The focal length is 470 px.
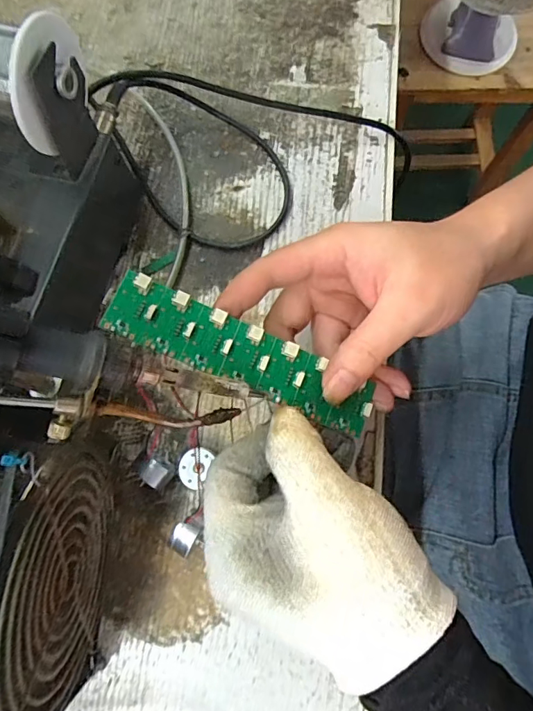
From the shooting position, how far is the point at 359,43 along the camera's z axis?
353mm

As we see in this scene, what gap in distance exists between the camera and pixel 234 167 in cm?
33.9

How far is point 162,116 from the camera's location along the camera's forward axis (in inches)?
13.79

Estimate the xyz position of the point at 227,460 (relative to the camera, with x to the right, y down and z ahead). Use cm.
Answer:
(-1.7, 4.7, 22.1)

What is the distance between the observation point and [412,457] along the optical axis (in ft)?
1.397

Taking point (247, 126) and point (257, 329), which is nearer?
point (257, 329)

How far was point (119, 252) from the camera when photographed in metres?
0.334

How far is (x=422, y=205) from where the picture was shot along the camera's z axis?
1020 millimetres

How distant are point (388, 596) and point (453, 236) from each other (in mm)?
168

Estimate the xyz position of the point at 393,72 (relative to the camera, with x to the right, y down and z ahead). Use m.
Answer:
(0.100, -0.221, 0.349)

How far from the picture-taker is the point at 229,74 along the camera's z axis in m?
0.356

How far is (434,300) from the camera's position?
224 mm

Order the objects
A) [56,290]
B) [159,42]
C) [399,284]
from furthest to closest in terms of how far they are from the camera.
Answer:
[159,42]
[56,290]
[399,284]

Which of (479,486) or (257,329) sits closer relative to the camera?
(257,329)

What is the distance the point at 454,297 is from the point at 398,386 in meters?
0.056

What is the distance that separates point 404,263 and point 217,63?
0.254 metres

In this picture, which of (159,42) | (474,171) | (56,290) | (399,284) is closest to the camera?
(399,284)

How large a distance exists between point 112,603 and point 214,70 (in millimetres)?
376

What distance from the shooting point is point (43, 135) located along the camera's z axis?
9.12 inches

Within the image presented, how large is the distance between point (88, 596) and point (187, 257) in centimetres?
20.6

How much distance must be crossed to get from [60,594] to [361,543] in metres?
0.139

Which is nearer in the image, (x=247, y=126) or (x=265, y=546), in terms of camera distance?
(x=265, y=546)

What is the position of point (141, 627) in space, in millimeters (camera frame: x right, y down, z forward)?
(-70, 151, 283)
